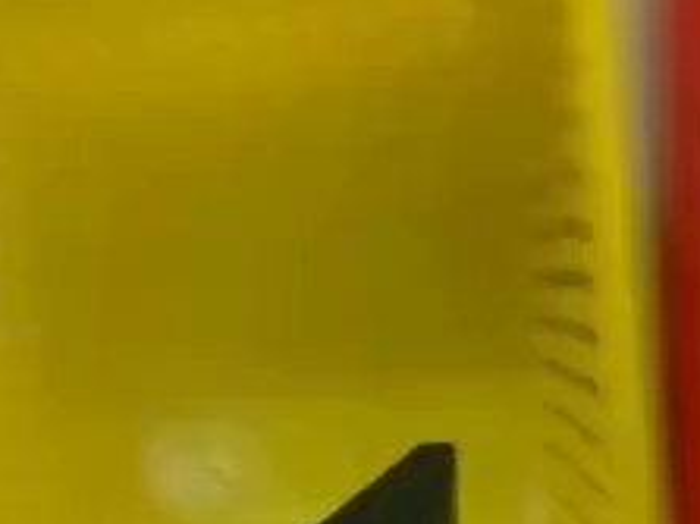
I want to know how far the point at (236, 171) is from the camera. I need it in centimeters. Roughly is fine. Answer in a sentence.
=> From where the picture was taken, the point at (236, 171) is about 23 cm away.
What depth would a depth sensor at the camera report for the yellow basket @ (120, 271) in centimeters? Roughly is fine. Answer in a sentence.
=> Seen from the camera, the yellow basket @ (120, 271) lies at a depth of 24 cm.
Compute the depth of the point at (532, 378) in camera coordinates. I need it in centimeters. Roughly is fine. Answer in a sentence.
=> The range from the camera to the point at (532, 378) is 23 cm.
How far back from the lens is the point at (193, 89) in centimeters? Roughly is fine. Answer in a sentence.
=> The camera's distance to the point at (193, 89) comes out to 23 cm.
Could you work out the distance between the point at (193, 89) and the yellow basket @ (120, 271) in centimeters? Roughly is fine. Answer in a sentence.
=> The Euclidean distance from the point at (193, 89) to the yellow basket @ (120, 271) measures 4 cm.
